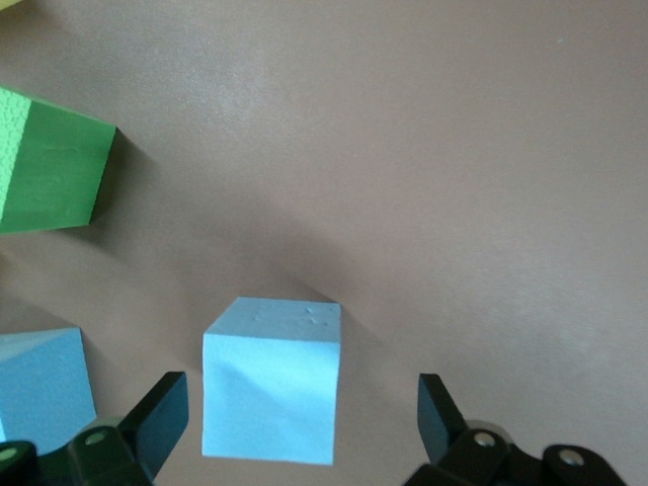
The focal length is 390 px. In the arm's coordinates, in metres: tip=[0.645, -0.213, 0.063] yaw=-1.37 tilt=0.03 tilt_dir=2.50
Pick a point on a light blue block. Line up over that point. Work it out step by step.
Light blue block: at (270, 351)
Where the gripper would land: (303, 387)
Offset right in the picture ≈ -0.014 m
Offset up in the picture ≈ 0.016 m
Picture right, in the arm's axes = (cos(yaw), sin(yaw)) = (cos(-1.37), sin(-1.37)) = (0.199, -0.980)
Picture up, in the arm's axes = (-sin(yaw), cos(yaw)) = (0.980, 0.199)
Move = offset right × picture right + offset up × picture up = -0.014 × (0.199, -0.980) + 0.016 × (0.980, 0.199) = (0.013, 0.017) m
New position = tip + move = (0.645, -0.213) + (0.013, 0.017) = (0.658, -0.196) m
Distance to move = √(0.013² + 0.017²) = 0.021 m
Lined up already (within 0.02 m)? 0.021 ≥ 0.02, so no
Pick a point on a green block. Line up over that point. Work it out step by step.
Green block: at (55, 149)
Where the gripper would land: (303, 387)
Offset right in the picture ≈ -0.116 m
Offset up in the picture ≈ 0.108 m
Picture right, in the arm's axes = (cos(yaw), sin(yaw)) = (cos(-1.37), sin(-1.37)) = (0.199, -0.980)
Picture up, in the arm's axes = (-sin(yaw), cos(yaw)) = (0.980, 0.199)
Move = offset right × picture right + offset up × picture up = -0.116 × (0.199, -0.980) + 0.108 × (0.980, 0.199) = (0.083, 0.135) m
New position = tip + move = (0.645, -0.213) + (0.083, 0.135) = (0.728, -0.078) m
Distance to move = √(0.083² + 0.135²) = 0.158 m
Lined up already (within 0.02 m)? 0.158 ≥ 0.02, so no
